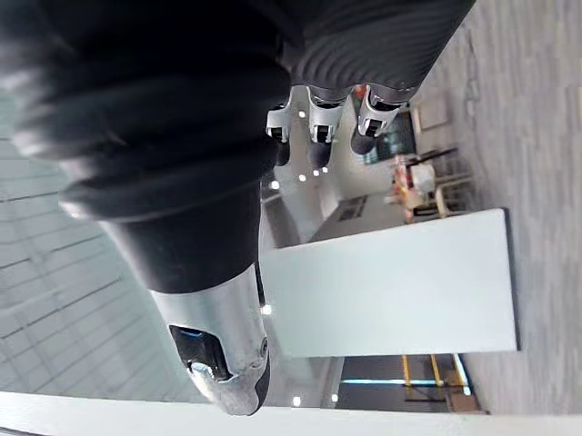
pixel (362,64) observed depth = 83 millimetres
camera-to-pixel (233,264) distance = 71 millimetres
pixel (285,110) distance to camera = 140 millimetres
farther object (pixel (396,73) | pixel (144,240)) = Pixel (396,73)
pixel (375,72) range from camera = 87 millimetres
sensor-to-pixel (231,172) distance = 59 millimetres
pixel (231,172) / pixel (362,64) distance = 57 millimetres
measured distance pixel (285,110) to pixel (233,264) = 99 millimetres
